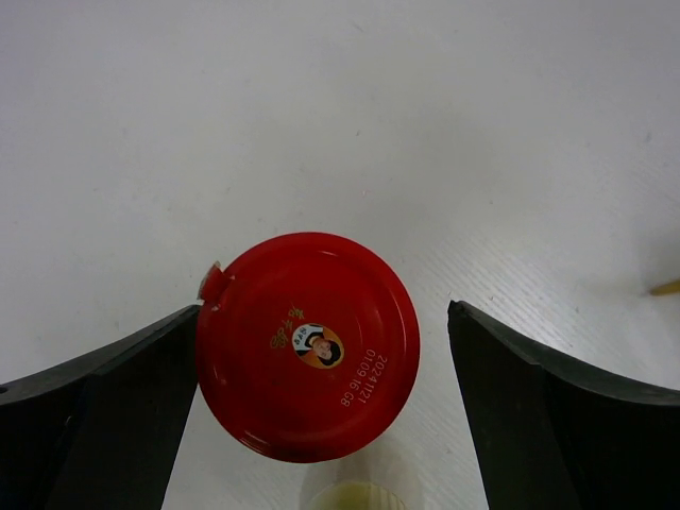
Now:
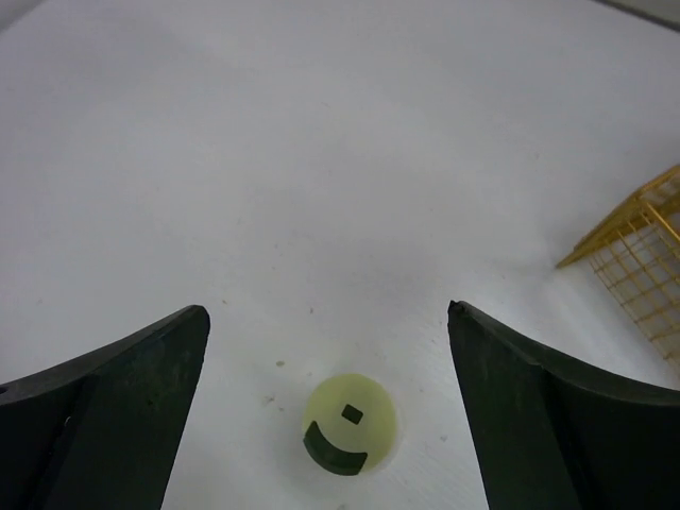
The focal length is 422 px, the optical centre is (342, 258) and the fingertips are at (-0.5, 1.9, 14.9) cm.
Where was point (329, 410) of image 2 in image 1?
out of view
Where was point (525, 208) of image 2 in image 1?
[619, 205]
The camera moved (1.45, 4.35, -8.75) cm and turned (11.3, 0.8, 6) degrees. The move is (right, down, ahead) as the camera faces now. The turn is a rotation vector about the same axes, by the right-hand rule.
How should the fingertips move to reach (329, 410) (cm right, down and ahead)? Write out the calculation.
Same point in image 1: out of view, so can't triangulate
Depth by eye ≈ 20.6 cm
Right of the camera = (x - centre x) × depth / focal length = (329 - 342) × 20.6 / 422 = -0.6 cm
Down from the camera = (y - centre y) × depth / focal length = (410 - 258) × 20.6 / 422 = 7.4 cm
From the fingertips = (right, down, depth) - fingertips = (-0.6, 7.4, 20.6) - (-0.5, 1.9, 14.9) = (-0.1, 5.5, 5.7) cm
Would the fingertips close on that exact spot? no
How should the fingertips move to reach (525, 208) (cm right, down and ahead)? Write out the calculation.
Same point in image 1: (619, 205)
Lens distortion: small
Corrected for the turn = (619, 205) rotated by (-11.3, -0.8, -6) degrees = (605, 261)
Shift in x = 605 - 525 = 80 px
Pixels from centre = 605 - 342 = 263 px
Depth = (focal length × move right - pixels from centre × move ahead) / shift = (422 × 1.45 - 263 × (-8.75)) / 80 = (611.9 - (-2301.25)) / 80 = 2913.15 / 80 = 36.4 cm
Right of the camera ≈ 16.0 cm
Down from the camera ≈ -4.3 cm
From the fingertips = (right, down, depth) - fingertips = (16.0, -4.3, 36.4) - (-0.5, 1.9, 14.9) = (16.5, -6.2, 21.5) cm
Would the fingertips close on that exact spot? no
